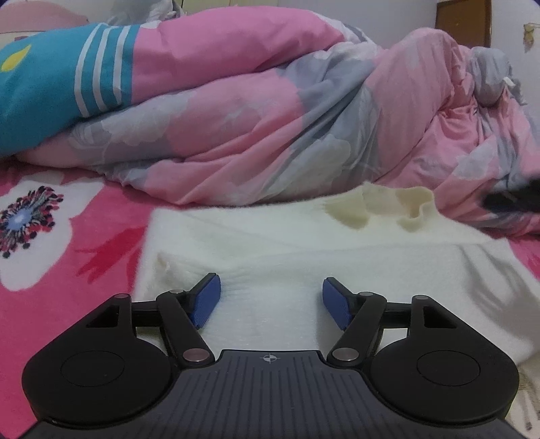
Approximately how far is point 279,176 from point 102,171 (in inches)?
9.12

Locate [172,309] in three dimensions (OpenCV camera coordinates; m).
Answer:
(-0.037, 0.033, 0.087)

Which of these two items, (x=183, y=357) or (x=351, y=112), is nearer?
(x=183, y=357)

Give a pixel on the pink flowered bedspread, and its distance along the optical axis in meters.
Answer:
(67,256), 0.168 meters

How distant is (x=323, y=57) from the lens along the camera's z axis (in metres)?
0.30

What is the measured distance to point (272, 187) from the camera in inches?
9.83

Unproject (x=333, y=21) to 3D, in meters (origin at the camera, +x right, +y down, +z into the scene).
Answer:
(0.121, -0.391, 0.367)

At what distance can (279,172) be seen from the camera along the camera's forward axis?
0.807ft

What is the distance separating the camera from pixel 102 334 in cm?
6.2

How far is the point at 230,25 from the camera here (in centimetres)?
26.5

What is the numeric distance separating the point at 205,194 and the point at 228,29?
230 mm

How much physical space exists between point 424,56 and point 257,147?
1.020 ft

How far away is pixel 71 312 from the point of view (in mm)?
127

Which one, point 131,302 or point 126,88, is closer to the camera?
point 131,302

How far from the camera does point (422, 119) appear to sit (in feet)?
0.97

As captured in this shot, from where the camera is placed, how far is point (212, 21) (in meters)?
0.26

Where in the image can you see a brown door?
[462, 20]

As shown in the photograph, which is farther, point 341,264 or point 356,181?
point 356,181

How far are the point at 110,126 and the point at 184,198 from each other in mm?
129

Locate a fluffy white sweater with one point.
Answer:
(303, 256)
